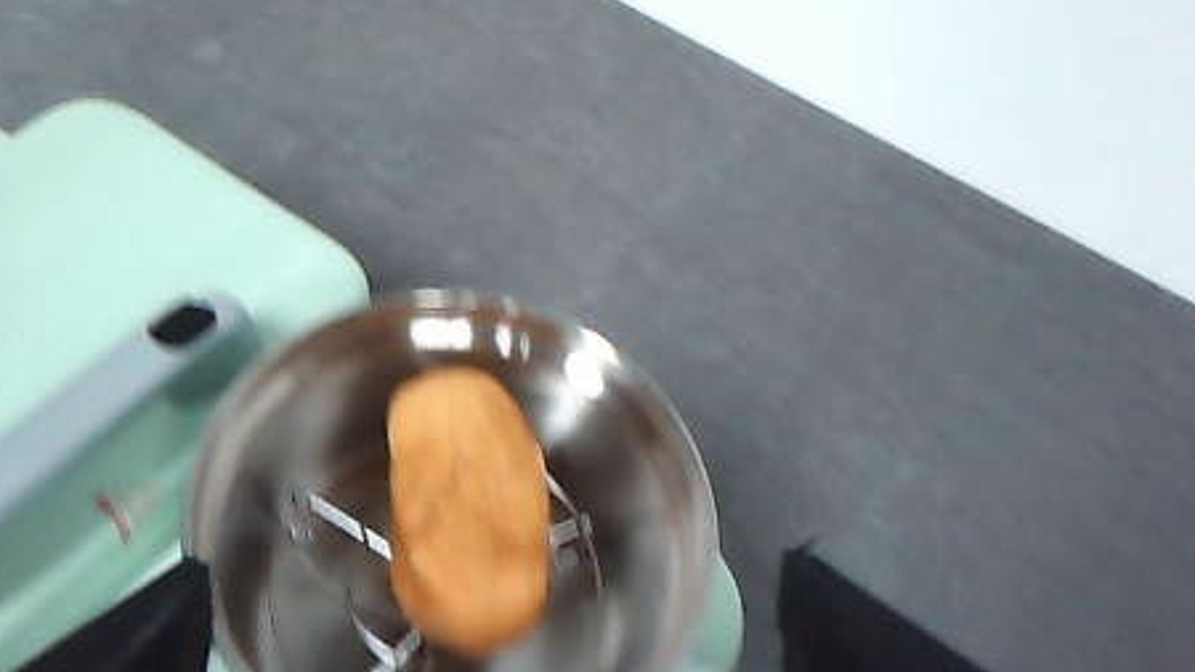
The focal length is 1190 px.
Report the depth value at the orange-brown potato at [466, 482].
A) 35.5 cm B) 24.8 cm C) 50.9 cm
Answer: A
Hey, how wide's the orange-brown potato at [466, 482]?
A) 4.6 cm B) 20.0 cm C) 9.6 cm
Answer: A
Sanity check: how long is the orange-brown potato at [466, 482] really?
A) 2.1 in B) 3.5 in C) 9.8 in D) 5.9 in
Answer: B
